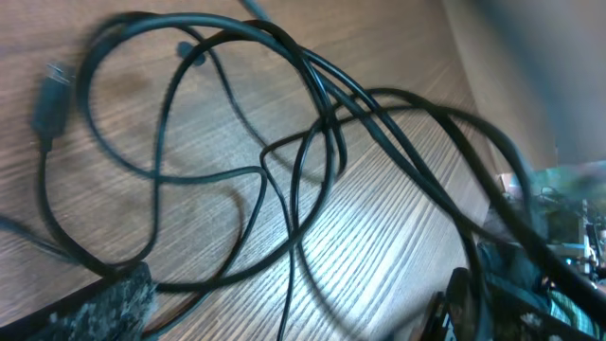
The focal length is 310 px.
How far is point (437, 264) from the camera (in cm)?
41.8
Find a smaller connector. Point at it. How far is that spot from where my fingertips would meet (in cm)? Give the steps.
Where the fingertips would meet: pixel (300, 280), depth ≈ 9.5 cm
Smaller connector: pixel (49, 121), depth ≈ 15.1 cm
Ahead = object depth - fingertip depth = 15.1 - 9.5 = 5.6 cm
Right of the fingertips ≈ -12.5 cm
Down from the fingertips ≈ -5.8 cm
Straight-line distance = sqrt(ahead^2 + right^2 + down^2) = sqrt(5.6^2 + (-12.5)^2 + (-5.8)^2) = 14.9 cm
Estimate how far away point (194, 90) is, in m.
0.207
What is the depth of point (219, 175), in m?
0.211
